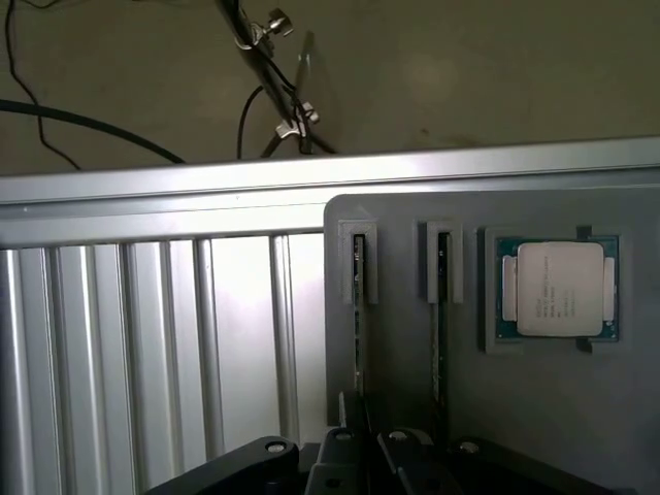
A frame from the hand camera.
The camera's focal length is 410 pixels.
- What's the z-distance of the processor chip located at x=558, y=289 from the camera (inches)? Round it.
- It's about 7 inches away.
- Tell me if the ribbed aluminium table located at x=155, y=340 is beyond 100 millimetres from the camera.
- yes
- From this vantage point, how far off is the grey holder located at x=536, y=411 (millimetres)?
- Looks like 196 millimetres.
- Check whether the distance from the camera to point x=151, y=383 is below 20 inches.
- yes
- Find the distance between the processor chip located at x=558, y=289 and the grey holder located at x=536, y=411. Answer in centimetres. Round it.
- About 6 centimetres, straight-line.
